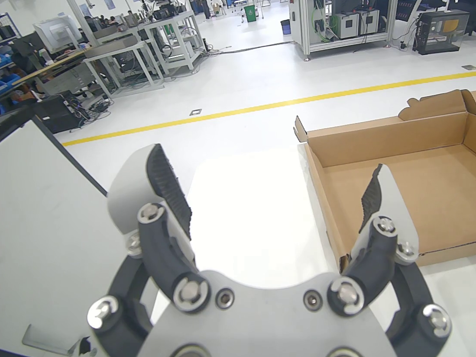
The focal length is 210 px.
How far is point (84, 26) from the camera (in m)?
3.02
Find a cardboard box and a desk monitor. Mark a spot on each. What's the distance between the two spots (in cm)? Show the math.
Cardboard box: at (474, 189), depth ≈ 31.2 cm
Desk monitor: at (59, 32), depth ≈ 278.8 cm
Gap in the image plane ≈ 390.1 cm
Depth gap = 278.8 - 31.2 = 247.6 cm
Straight-line distance = √(gap in the image plane² + depth gap²) = √(390.1² + 247.6²) = 462.0 cm
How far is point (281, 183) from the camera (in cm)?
40.8
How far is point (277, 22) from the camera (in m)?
5.01
